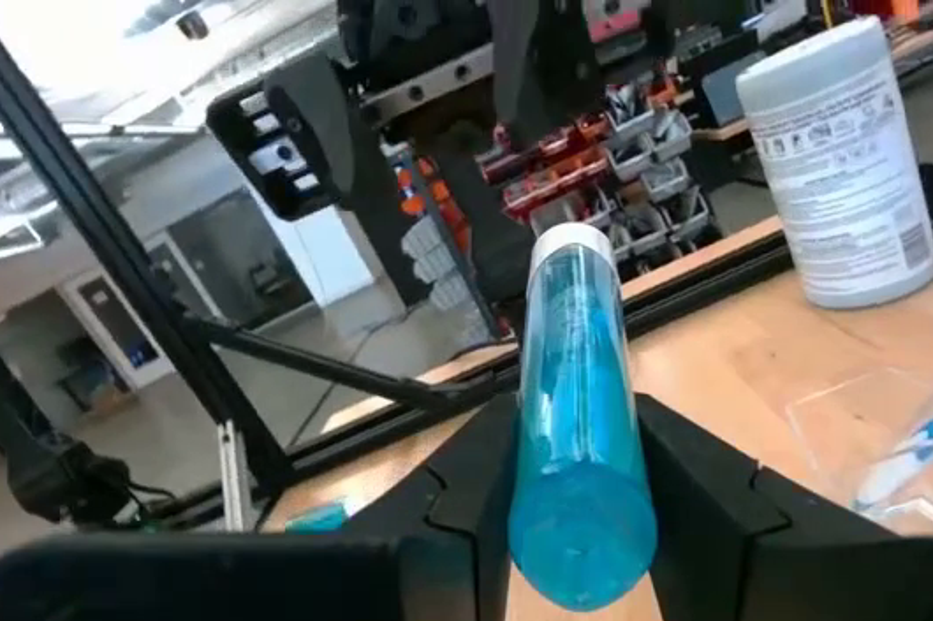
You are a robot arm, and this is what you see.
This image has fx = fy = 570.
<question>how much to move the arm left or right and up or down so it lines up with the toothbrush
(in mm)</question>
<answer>163mm to the right; 92mm down</answer>
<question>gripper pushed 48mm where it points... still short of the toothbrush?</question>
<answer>yes</answer>
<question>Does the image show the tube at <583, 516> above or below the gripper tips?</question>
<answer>below</answer>
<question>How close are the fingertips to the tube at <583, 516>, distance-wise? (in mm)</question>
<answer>36mm</answer>
